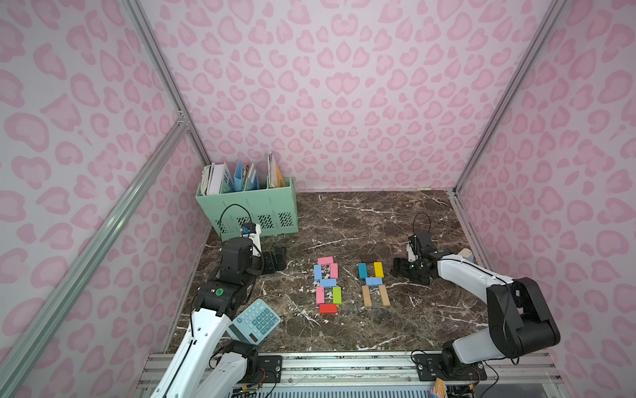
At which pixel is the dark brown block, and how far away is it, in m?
(365, 258), 0.995 m
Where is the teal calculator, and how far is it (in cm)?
(259, 313), 84.4 cm
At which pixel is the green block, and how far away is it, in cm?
(337, 292), 90.1 cm
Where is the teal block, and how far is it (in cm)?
(362, 266), 96.6 cm
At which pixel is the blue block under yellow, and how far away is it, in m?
(372, 281), 0.924 m
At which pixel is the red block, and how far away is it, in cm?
(326, 308), 86.9 cm
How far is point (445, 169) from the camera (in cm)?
118.5
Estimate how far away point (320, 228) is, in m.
1.10
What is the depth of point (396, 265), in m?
0.86
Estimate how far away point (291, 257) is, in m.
1.01
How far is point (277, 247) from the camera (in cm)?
67.8
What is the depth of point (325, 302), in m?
0.88
